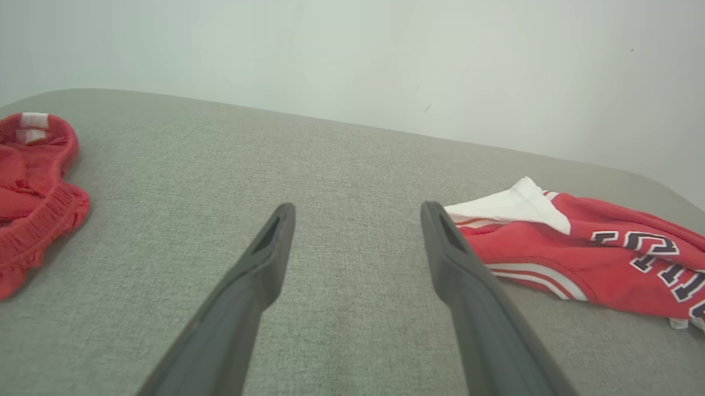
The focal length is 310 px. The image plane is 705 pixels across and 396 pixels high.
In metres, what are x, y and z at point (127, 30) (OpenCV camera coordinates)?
(-0.393, -0.295, 0.523)

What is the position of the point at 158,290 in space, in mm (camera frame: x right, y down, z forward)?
(-116, 56, 180)

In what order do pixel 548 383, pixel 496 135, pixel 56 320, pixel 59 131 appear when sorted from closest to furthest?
pixel 548 383 → pixel 56 320 → pixel 59 131 → pixel 496 135

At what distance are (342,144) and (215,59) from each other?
0.357 m

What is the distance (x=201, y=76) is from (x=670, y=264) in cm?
70.0

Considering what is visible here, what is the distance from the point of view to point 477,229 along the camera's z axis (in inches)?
9.92

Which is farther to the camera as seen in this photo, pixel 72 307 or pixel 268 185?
pixel 268 185

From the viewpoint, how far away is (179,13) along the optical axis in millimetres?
517

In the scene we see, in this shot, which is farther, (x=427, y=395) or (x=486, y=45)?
(x=486, y=45)

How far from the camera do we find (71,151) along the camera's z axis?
24.2 cm

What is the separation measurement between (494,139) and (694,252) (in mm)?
495

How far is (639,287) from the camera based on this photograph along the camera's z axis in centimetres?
22.4

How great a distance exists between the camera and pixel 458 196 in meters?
0.319

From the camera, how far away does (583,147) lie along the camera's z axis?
0.714 m

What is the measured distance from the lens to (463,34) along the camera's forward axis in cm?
57.0

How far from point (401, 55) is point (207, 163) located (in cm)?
44.4

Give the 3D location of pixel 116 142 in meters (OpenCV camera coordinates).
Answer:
(-0.229, -0.054, 0.292)

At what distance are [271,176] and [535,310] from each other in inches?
9.67

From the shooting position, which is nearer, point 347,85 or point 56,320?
point 56,320

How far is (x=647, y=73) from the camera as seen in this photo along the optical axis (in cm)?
62.8

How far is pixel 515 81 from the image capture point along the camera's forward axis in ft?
2.043

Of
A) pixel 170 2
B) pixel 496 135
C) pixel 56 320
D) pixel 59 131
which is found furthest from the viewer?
pixel 496 135

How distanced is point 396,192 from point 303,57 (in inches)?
15.63
